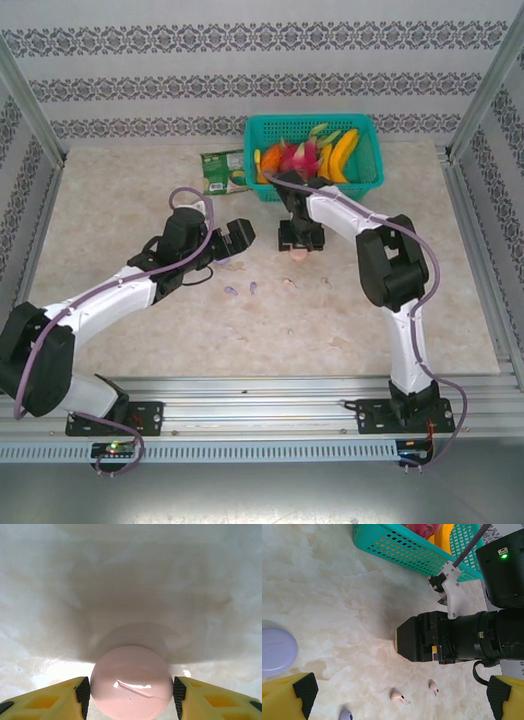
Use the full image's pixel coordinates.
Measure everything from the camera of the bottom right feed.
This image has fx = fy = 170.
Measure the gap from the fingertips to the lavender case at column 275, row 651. around 15.0 centimetres
